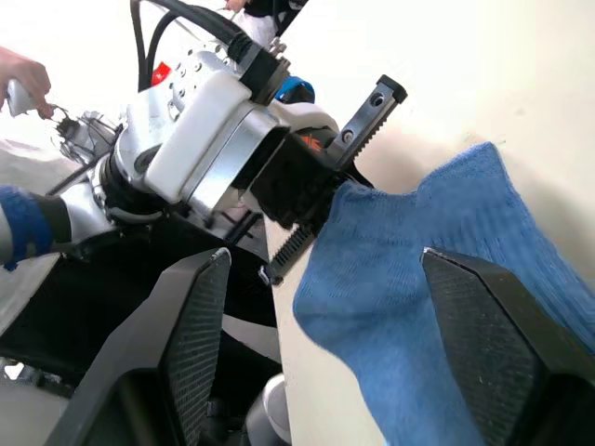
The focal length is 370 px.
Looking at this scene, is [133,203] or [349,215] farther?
[133,203]

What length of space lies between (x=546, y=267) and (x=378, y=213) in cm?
6.3

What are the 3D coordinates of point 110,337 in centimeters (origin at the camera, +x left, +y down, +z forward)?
(3.3, 2.0, 6.4)

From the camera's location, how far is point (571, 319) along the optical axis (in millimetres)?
95

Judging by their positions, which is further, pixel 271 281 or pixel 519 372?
pixel 271 281

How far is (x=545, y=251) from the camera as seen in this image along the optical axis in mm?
109

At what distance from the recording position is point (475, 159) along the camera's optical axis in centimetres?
13.2

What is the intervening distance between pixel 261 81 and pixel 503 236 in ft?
0.309

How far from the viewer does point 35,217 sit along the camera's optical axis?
27.4 cm

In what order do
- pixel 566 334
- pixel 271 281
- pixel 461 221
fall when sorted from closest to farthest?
pixel 566 334
pixel 461 221
pixel 271 281

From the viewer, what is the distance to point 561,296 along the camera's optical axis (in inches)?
3.92

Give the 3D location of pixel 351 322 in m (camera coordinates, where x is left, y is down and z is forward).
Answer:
(-0.024, 0.043, 0.159)

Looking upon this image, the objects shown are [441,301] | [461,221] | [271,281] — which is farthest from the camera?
[271,281]

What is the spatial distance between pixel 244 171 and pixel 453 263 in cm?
8.1

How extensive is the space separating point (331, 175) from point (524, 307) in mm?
100

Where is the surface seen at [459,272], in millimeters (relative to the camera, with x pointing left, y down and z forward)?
(-36, 11, 82)

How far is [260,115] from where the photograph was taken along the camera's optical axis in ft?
0.392

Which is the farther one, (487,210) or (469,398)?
(487,210)

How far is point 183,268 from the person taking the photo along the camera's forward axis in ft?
0.272

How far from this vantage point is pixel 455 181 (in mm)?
134

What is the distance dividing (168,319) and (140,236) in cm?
28.9

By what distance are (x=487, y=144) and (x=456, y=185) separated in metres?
0.018

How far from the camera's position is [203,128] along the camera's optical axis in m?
0.118
